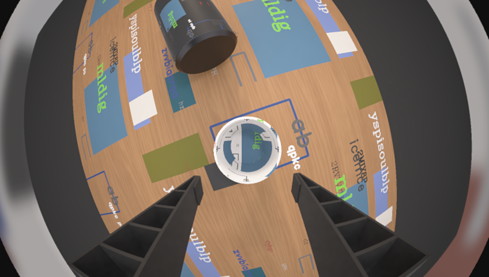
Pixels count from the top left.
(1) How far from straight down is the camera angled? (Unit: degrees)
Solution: about 2°
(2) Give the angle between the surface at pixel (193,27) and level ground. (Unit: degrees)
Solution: about 1°
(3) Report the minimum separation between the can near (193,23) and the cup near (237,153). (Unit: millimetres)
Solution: about 77 millimeters
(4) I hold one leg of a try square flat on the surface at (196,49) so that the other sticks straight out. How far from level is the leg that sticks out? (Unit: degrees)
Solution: about 0°
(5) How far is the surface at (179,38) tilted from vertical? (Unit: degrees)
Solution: about 62°
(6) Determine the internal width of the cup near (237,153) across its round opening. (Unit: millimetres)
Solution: about 57 millimeters
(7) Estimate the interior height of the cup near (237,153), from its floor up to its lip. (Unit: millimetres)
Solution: about 50 millimeters
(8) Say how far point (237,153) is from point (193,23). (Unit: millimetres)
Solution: about 152 millimeters
